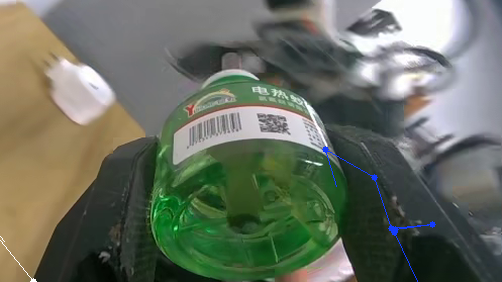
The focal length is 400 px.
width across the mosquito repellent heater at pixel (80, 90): 3.4 inches
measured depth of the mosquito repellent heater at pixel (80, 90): 18.2 inches
